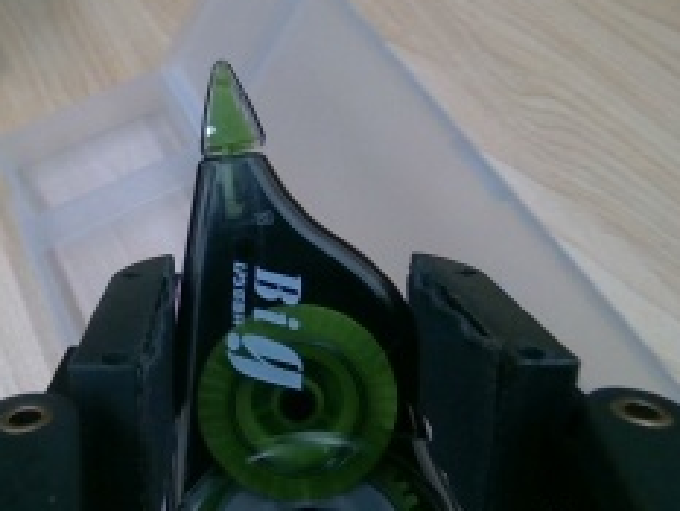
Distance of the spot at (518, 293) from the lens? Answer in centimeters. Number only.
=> 22.4
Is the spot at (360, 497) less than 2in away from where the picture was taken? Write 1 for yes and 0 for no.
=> 0
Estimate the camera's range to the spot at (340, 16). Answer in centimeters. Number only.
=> 28.3
